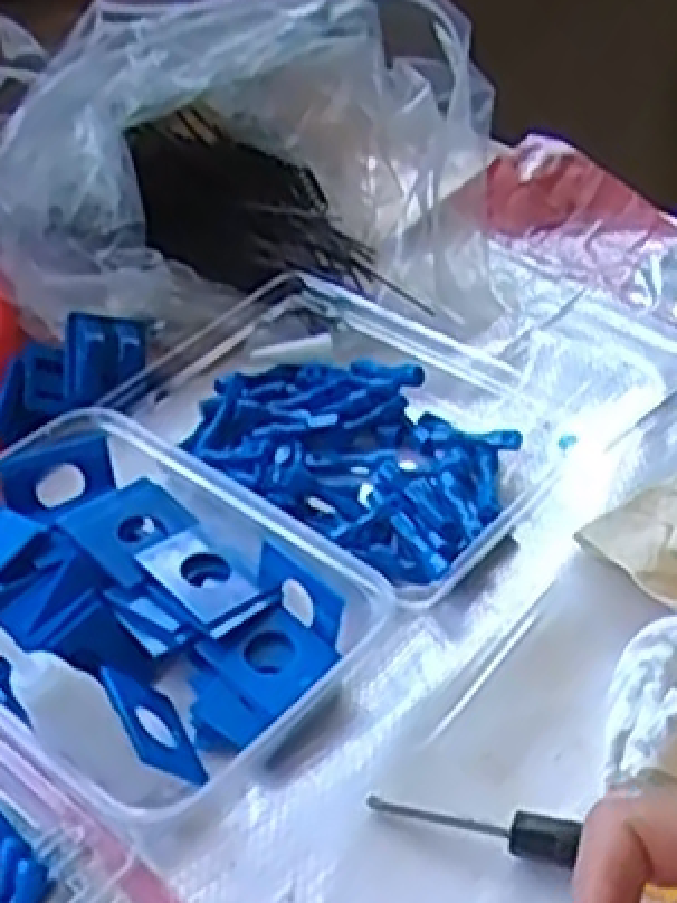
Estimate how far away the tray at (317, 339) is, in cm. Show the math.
Endpoints: (199, 329), (510, 535)
True size ≈ 15.4 cm
Size in pixels = √((510 - 199)² + (535 - 329)²) = 373 px
Focal length ≈ 1250 px
Distance = focal length × true size / size in pixels = 1250 × 15.4 / 373 = 51.6 cm
